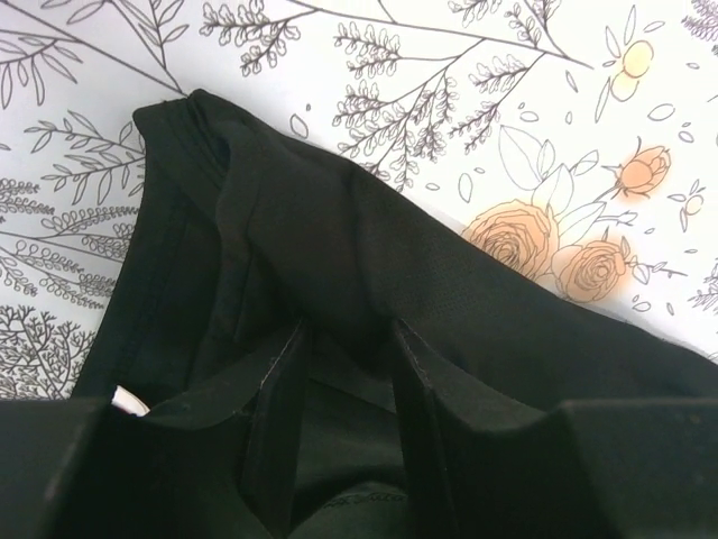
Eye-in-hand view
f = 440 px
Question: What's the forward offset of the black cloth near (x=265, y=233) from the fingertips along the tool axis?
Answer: 0.4 inches

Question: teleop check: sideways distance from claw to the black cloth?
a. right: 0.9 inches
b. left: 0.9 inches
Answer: b

